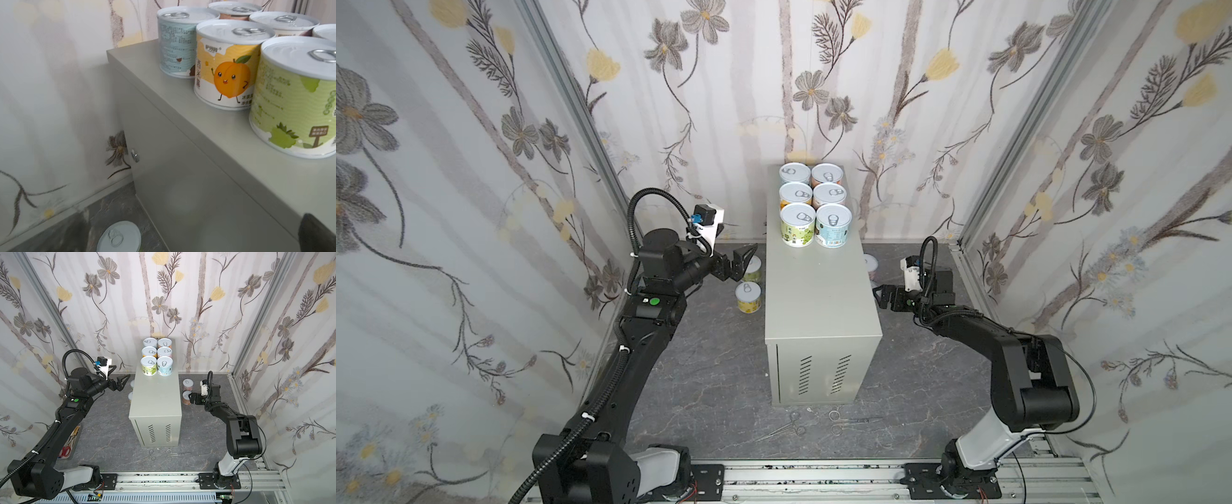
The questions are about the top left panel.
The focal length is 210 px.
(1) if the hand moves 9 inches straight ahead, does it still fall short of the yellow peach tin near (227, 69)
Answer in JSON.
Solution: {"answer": false}
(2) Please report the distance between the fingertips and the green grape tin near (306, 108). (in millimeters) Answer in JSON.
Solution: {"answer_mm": 97}
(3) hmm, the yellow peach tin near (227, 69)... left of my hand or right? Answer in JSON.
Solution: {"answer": "right"}
